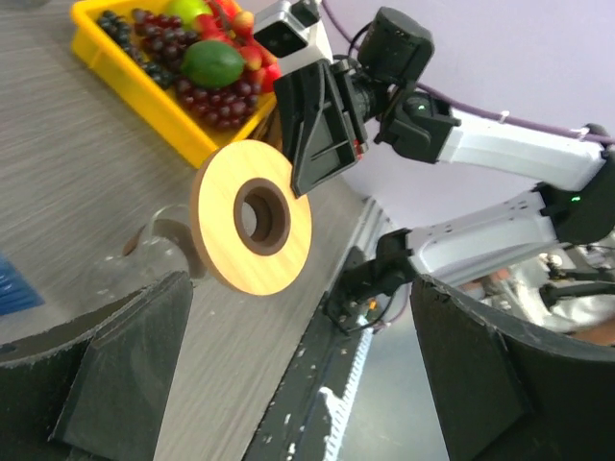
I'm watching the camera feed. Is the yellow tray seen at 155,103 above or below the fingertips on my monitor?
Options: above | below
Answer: above
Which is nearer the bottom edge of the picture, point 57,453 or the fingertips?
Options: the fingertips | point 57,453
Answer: point 57,453
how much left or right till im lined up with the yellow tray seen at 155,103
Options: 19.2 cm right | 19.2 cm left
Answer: 19.2 cm left
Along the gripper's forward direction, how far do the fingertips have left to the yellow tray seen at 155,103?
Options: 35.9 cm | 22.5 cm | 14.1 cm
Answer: 35.9 cm
